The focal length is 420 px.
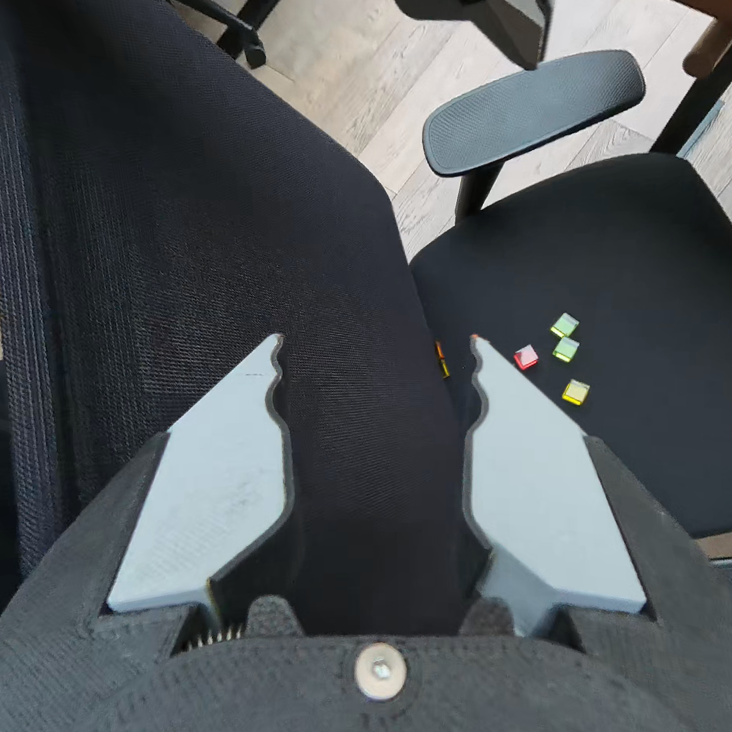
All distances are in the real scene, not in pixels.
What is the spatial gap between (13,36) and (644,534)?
0.25 metres

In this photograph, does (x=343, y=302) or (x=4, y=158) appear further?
(x=343, y=302)

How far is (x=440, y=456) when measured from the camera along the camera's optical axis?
14.30 inches

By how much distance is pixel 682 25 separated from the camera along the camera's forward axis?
3.578 ft

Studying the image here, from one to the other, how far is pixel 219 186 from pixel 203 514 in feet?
0.68

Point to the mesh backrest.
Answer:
[201, 230]

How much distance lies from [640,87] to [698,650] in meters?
0.59

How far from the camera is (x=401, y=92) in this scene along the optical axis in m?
1.24

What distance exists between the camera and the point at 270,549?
6.9 centimetres

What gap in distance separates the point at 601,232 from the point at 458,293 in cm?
21.1

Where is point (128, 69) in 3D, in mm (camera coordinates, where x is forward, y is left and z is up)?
(207, 111, 138)

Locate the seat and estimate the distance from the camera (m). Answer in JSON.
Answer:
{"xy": [638, 258], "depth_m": 0.574}

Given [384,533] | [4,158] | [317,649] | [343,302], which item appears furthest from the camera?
[343,302]

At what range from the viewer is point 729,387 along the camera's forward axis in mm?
521

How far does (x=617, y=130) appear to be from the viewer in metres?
1.08

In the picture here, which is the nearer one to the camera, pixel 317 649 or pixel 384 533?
pixel 317 649

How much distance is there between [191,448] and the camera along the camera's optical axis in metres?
0.09

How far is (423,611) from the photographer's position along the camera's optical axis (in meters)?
0.27

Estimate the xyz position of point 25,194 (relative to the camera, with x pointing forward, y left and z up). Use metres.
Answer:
(0.145, 0.111, 0.056)
